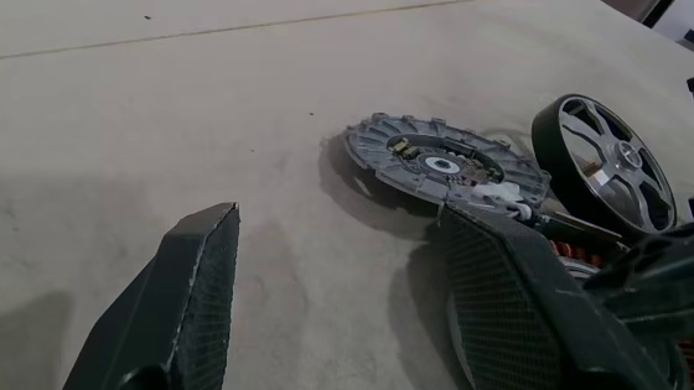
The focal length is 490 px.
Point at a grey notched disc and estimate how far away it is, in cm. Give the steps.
Location: (439, 162)
Edge pixels: (351, 127), (541, 202)
Size in the image = √((541 − 351)² + (202 − 127)²) = 204 px
Actual size ≈ 8.3 cm
Distance = focal length × actual size / size in the image = 490 × 8.3 / 204 = 19.9 cm
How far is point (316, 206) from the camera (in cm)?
19.0
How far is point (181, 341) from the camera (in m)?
0.063
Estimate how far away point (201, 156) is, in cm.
19.4
